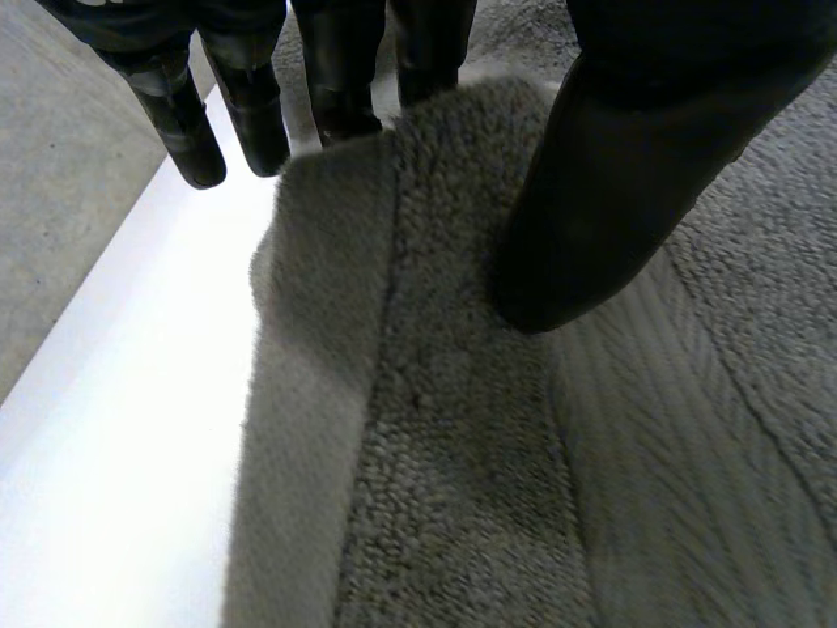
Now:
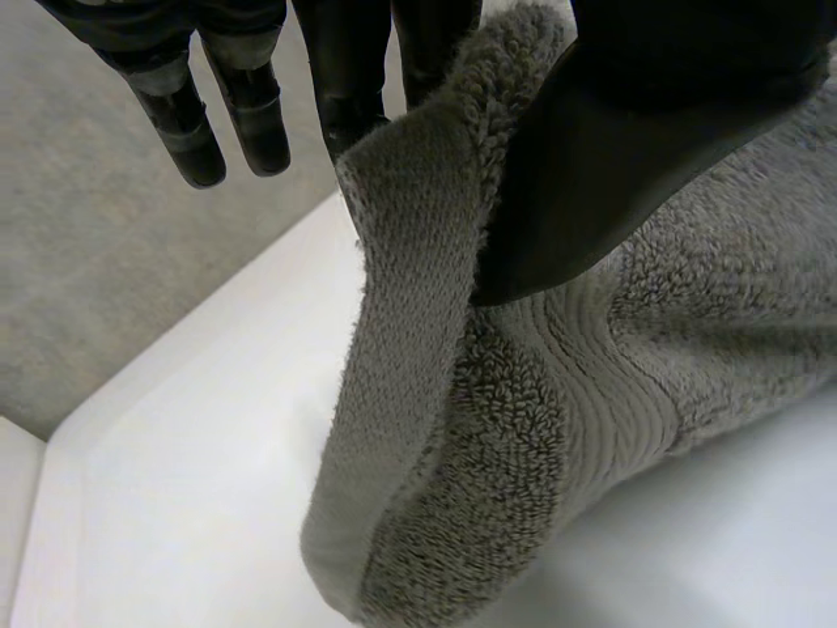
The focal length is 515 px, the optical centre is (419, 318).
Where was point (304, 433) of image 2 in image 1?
[163, 565]
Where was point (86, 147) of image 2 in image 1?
out of view
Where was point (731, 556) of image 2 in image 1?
out of view
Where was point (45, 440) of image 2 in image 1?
out of view
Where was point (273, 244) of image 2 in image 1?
[77, 293]
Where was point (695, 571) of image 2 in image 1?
out of view
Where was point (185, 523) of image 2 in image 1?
out of view
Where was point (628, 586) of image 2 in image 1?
out of view
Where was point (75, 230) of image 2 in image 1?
out of view
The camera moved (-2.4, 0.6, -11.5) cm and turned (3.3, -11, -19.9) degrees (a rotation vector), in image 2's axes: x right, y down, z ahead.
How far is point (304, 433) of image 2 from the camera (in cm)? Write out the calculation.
In image 1: (163, 565)
Lens distortion: small
Corrected for the turn = (163, 565) rotated by (-3.3, 11, 19.9) degrees = (204, 498)
Shift in x = 204 - 304 = -100 px
Pixels from centre = 204 - 419 = -215 px
Depth = (focal length * move right - pixels from centre * move ahead) / shift = (515 * (-2.4) - (-215) * (-11.5)) / (-100) = (-1236 - 2472.5) / (-100) = -3708.5 / (-100) = 37.1 cm
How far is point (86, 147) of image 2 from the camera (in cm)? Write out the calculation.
In image 1: out of view, so can't triangulate
Depth ≈ 56.9 cm
